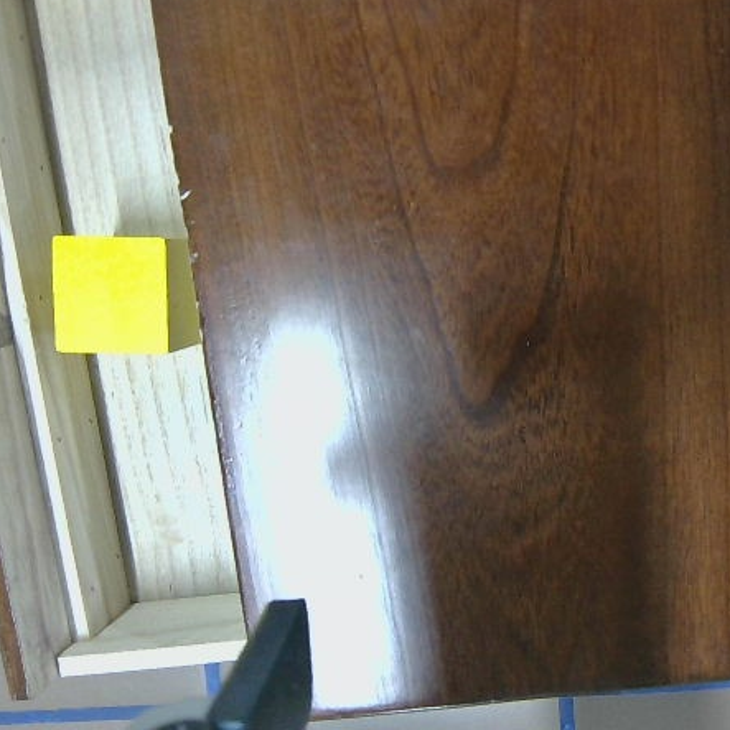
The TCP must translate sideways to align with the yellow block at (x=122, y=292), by 6.6 inches left.
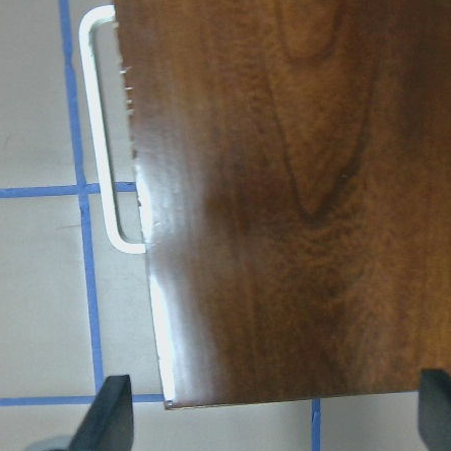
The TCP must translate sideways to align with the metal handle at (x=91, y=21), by 4.4 inches left.
